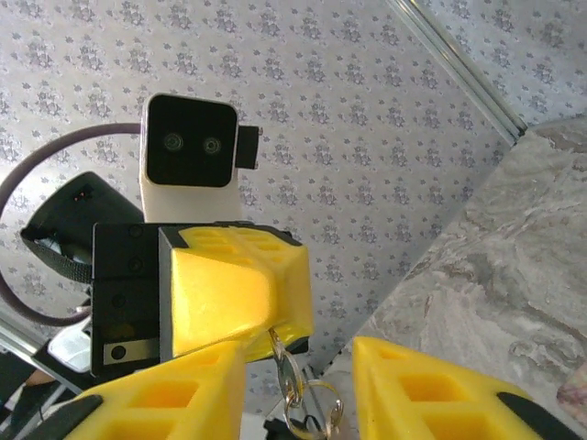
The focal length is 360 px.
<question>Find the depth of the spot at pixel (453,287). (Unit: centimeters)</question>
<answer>61.6 cm</answer>
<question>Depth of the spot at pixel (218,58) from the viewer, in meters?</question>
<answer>0.713 m</answer>
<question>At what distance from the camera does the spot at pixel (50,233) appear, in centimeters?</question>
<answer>21.2 cm</answer>
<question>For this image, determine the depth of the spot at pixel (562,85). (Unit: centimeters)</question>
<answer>66.5 cm</answer>
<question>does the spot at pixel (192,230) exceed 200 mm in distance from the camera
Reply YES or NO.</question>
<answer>NO</answer>
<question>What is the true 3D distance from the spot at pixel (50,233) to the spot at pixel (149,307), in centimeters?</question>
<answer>9.9 cm</answer>
